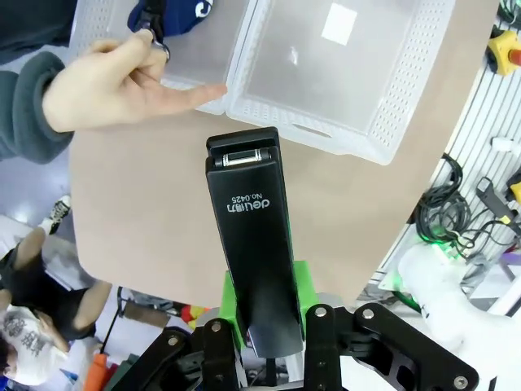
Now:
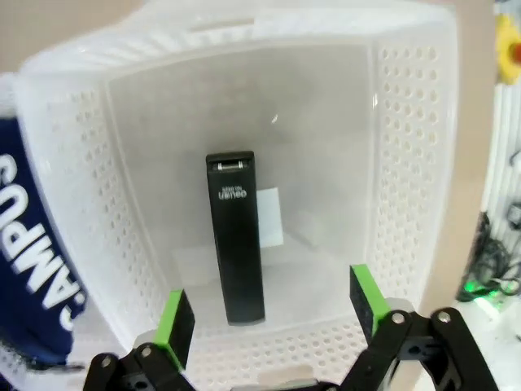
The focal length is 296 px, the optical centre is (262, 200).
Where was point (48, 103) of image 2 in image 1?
out of view
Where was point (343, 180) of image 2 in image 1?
[391, 30]
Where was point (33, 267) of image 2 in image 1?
out of view
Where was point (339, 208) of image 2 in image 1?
[383, 44]
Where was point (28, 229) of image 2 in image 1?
out of view
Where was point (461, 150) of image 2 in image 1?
[457, 60]
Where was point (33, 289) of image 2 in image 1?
out of view
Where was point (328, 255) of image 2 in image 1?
[366, 71]
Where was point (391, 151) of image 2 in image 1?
[420, 24]
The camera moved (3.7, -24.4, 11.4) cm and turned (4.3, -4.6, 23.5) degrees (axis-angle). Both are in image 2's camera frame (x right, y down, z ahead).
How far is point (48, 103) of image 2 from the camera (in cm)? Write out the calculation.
In image 1: out of view, so can't triangulate
Depth: about 11.2 cm
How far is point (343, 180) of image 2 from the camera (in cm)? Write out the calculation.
In image 1: (391, 30)
Lens distortion: too large to triangulate
Depth: about 21.9 cm
